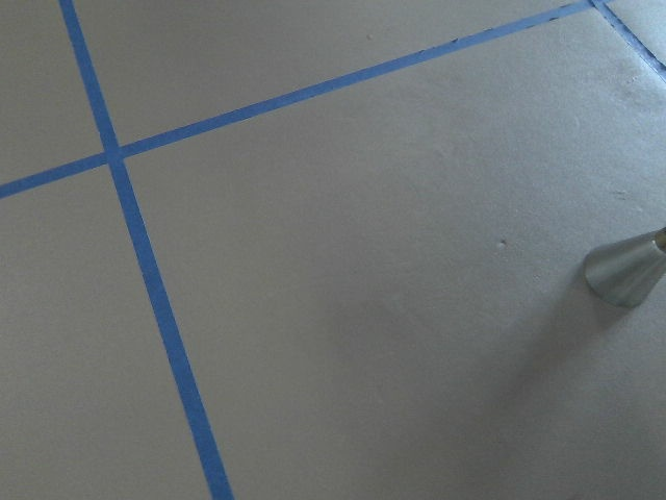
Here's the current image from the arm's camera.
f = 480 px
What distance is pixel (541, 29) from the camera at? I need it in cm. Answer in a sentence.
Along the camera's viewing axis, pixel (541, 29) is 38.5 cm out.

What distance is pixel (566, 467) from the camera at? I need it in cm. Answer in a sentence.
Along the camera's viewing axis, pixel (566, 467) is 25.5 cm out.

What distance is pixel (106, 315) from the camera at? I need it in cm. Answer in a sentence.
Along the camera's viewing axis, pixel (106, 315) is 27.9 cm out.

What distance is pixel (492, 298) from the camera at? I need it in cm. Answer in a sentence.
Along the camera's viewing axis, pixel (492, 298) is 29.2 cm out.

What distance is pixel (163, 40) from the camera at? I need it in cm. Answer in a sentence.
Along the camera's viewing axis, pixel (163, 40) is 36.6 cm out.

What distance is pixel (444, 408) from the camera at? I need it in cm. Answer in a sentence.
Along the camera's viewing axis, pixel (444, 408) is 26.5 cm out.

